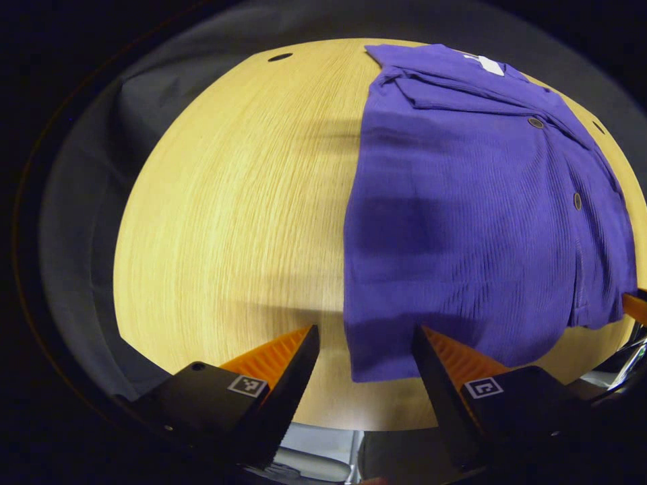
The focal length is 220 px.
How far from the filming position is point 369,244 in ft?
0.509

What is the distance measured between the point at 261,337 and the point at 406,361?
0.392 ft

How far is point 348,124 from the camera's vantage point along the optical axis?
188mm

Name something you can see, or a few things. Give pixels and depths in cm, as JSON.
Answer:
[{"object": "wooden bench", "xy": [236, 215], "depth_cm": 18.9}, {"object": "purple shirt", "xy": [472, 215], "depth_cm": 14.4}]

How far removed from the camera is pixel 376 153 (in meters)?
0.174

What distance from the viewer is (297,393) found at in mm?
95

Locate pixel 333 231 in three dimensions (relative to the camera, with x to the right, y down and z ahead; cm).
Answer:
(0.8, -1.0, 16.6)

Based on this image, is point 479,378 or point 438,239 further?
point 438,239

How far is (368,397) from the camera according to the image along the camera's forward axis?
0.443 feet

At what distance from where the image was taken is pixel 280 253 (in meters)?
0.172

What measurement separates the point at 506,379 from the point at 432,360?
5.0 cm

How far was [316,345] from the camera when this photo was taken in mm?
144

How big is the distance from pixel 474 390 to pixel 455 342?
57mm

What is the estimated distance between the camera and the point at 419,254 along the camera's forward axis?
5.76 inches

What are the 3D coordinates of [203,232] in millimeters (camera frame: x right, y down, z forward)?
(-122, -12, 195)

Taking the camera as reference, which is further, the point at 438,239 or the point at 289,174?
the point at 289,174

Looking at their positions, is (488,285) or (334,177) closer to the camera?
(488,285)

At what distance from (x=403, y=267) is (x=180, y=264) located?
0.220 m
